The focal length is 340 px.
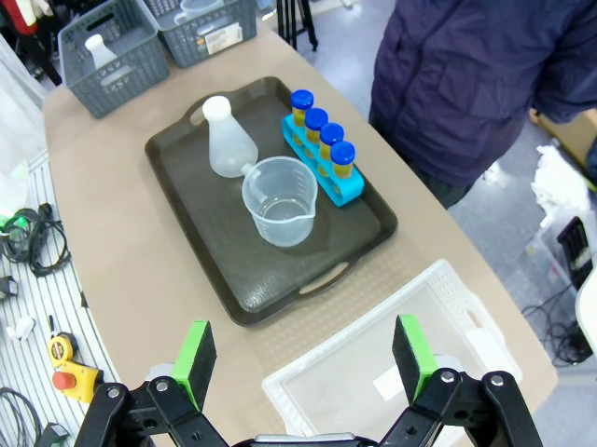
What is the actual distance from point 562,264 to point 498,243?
14.30 inches

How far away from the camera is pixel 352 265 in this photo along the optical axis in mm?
469

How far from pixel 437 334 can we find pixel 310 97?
1.304 ft

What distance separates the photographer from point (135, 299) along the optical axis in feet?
1.624

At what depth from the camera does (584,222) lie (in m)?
1.220

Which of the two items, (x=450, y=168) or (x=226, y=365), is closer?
(x=226, y=365)

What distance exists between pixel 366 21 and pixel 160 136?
2.103 m

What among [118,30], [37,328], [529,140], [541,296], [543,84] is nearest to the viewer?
[543,84]

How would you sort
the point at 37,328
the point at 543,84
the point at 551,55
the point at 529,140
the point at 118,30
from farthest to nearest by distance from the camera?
the point at 529,140 > the point at 118,30 > the point at 37,328 > the point at 543,84 > the point at 551,55

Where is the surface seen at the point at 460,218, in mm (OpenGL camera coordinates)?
(776, 56, -1507)

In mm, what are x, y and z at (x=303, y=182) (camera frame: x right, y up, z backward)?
(6, 67, -470)

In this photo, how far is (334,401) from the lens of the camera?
43.2 centimetres

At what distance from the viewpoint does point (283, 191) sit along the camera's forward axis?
516mm

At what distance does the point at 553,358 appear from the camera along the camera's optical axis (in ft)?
4.016

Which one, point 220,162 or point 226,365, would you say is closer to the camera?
point 226,365

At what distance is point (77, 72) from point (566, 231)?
1.884 m

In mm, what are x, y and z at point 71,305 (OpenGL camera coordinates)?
(-511, -171, -627)

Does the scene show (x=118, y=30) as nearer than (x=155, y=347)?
No

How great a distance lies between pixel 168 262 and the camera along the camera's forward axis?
1.693 ft

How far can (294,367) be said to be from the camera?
400 millimetres

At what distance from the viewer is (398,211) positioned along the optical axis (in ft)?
1.748

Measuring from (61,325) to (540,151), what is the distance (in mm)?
2330

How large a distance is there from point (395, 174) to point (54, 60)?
2.912m
